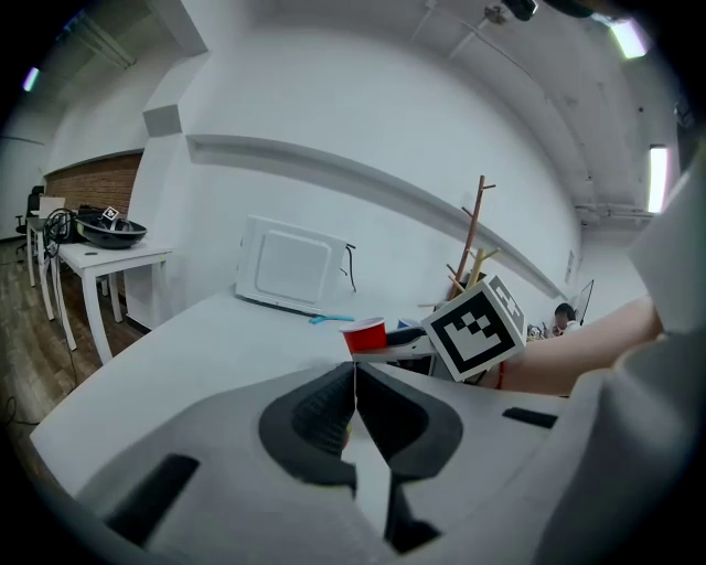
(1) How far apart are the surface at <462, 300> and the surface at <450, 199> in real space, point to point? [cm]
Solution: 118.4 centimetres.
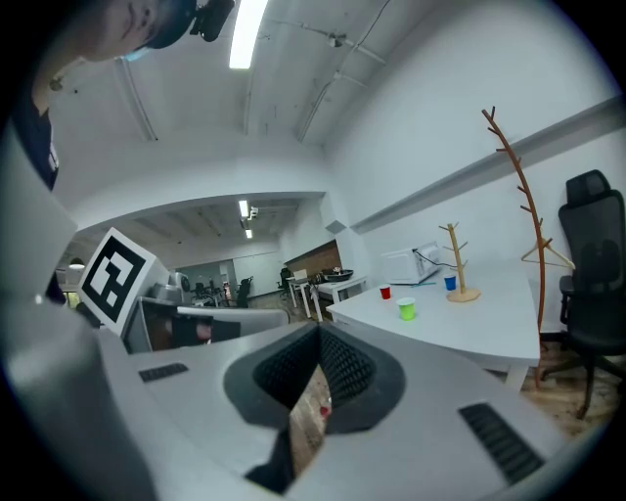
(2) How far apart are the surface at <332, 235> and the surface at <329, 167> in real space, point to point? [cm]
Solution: 122.6 centimetres.
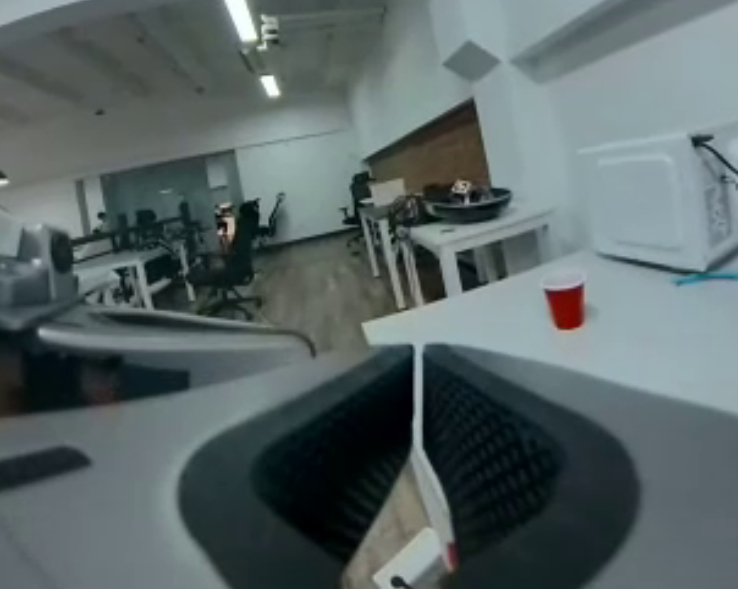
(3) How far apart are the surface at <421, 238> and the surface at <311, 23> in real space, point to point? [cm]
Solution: 336.7 centimetres.
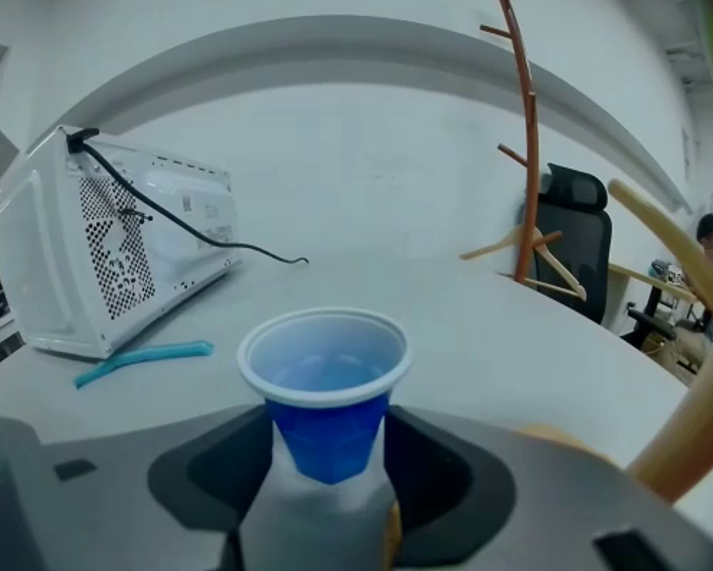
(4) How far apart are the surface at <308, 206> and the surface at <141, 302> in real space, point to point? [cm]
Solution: 56.5 centimetres.
